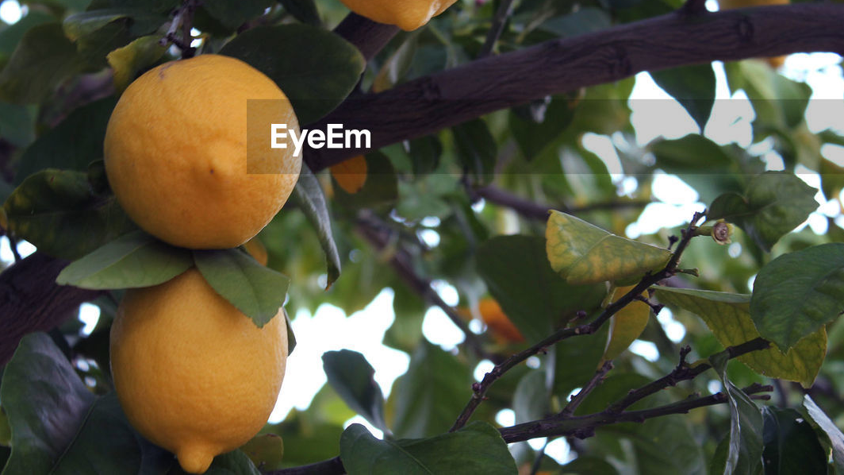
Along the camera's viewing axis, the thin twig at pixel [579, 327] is 18.6 inches out.
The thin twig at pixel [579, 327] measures 0.2 inches across.
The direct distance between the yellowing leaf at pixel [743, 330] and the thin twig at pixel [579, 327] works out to 2.6 inches.
